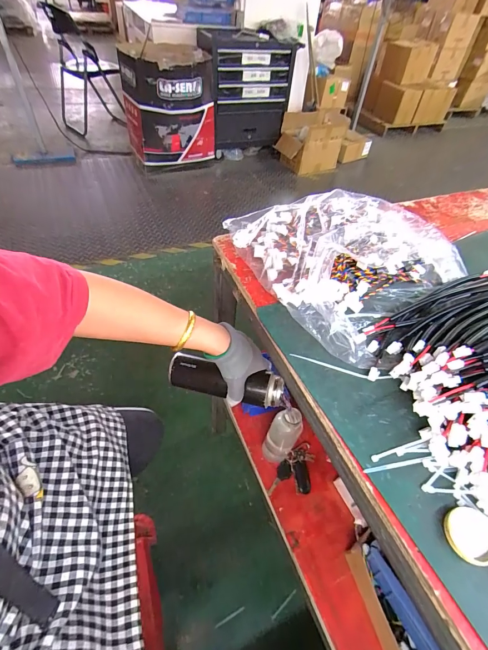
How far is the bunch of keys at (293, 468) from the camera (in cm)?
69.7
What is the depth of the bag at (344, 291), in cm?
48.8
